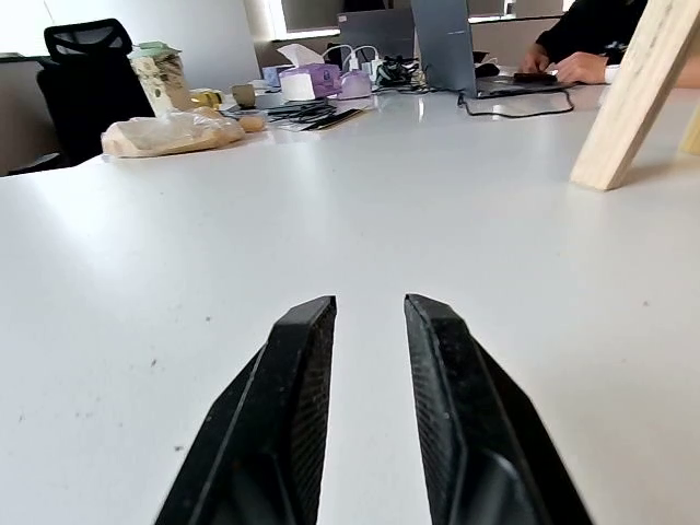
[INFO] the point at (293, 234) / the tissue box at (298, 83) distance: 707 mm
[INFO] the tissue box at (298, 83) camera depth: 815 mm
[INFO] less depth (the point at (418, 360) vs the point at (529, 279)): the point at (418, 360)
